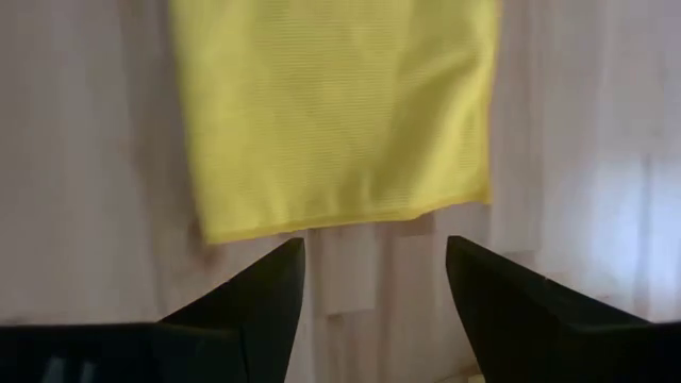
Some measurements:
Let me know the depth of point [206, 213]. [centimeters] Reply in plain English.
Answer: It's about 20 centimeters away.
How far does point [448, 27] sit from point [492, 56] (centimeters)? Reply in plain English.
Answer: Just about 4 centimeters.
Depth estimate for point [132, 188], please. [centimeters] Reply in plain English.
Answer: It's roughly 20 centimeters from the lens.
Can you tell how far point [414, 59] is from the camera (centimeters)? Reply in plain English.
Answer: It's about 22 centimeters away.
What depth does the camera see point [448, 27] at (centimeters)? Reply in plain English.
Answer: Estimated at 22 centimeters.
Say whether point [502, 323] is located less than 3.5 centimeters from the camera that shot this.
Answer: no
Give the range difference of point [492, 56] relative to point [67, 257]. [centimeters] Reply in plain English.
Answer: Point [492, 56] is 3 centimeters farther back.
